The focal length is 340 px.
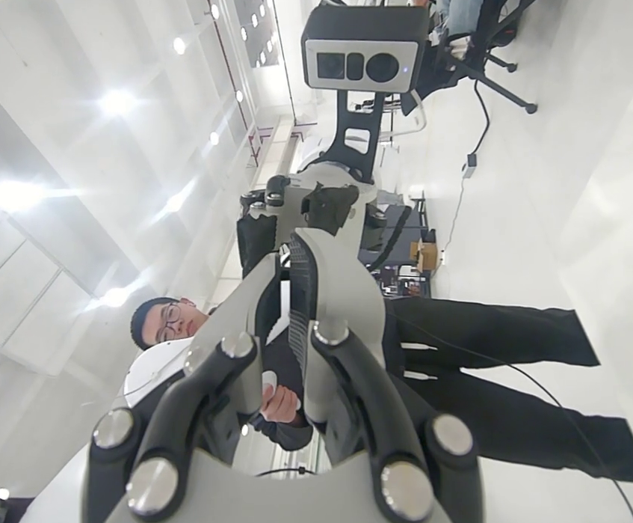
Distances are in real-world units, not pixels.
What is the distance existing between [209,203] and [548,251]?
422.9 centimetres

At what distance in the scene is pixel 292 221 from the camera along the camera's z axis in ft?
0.694

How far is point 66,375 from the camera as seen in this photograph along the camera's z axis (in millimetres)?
2844

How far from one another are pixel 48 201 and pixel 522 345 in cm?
345.4

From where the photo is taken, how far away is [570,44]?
168.5 cm

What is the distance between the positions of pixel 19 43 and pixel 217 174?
2.874m

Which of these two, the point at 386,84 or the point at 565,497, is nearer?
the point at 386,84

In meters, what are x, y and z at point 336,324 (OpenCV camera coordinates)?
(0.004, 0.016, 0.088)

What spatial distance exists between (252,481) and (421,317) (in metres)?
0.865

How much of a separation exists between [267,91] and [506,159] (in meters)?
5.364

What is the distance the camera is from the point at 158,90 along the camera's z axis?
3826 mm

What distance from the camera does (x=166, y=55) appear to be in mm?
3922

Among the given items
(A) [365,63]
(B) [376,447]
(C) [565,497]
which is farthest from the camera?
(C) [565,497]

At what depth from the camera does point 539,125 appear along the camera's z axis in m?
1.983

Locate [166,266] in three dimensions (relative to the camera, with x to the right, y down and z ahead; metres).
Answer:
(-1.932, 0.061, 4.058)

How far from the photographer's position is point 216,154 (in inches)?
201.76

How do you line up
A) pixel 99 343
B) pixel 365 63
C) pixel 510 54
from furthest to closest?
pixel 99 343
pixel 510 54
pixel 365 63

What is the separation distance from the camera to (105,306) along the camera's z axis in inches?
126.77

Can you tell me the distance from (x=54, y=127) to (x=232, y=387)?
3666 millimetres

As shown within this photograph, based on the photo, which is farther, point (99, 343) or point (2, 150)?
point (99, 343)

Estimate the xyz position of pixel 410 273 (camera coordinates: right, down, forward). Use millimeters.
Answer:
(1121, 137, 4244)

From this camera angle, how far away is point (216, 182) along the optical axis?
5059 mm

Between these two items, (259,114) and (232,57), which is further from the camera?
(259,114)
